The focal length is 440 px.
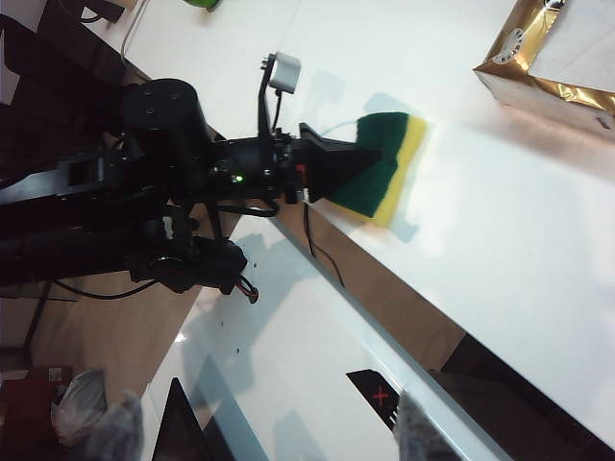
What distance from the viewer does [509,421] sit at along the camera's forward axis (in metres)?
0.791

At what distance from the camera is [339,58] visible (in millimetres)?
508

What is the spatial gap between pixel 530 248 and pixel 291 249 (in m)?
0.268

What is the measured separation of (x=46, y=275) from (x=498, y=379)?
843 mm

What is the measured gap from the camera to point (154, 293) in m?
2.610

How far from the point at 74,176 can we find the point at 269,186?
6.32 inches

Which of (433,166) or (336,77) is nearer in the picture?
(433,166)

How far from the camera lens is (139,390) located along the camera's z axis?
250.0cm

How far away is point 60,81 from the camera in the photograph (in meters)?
1.468

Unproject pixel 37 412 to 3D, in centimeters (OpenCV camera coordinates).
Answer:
(-185.1, 123.5, 294.3)

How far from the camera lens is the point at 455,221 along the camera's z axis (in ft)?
1.181

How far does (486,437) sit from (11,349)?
4871 mm

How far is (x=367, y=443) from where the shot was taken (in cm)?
37.9

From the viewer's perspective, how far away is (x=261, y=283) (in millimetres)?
533

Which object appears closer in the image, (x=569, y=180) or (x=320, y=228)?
(x=569, y=180)

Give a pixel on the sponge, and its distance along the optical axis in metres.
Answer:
(393, 163), 0.412 metres

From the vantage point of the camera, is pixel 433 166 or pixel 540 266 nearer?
pixel 540 266

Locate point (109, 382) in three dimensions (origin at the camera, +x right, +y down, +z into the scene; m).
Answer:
(-1.321, 0.996, 2.846)
